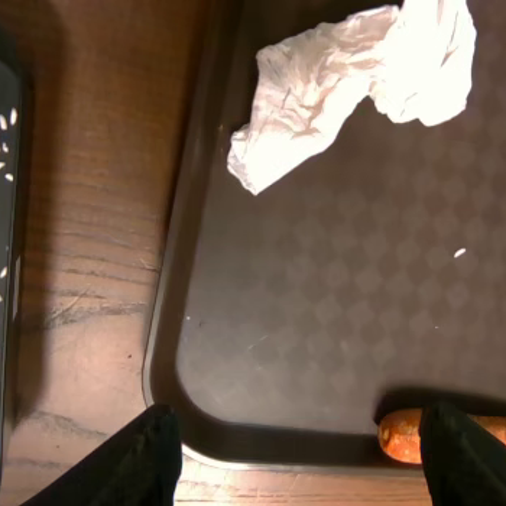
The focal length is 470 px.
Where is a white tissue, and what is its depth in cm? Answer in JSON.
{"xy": [391, 57], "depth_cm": 18.0}
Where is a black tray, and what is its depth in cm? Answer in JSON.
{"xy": [327, 324], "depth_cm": 23.3}
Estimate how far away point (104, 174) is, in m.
0.196
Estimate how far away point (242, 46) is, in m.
0.199
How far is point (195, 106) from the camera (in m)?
0.198
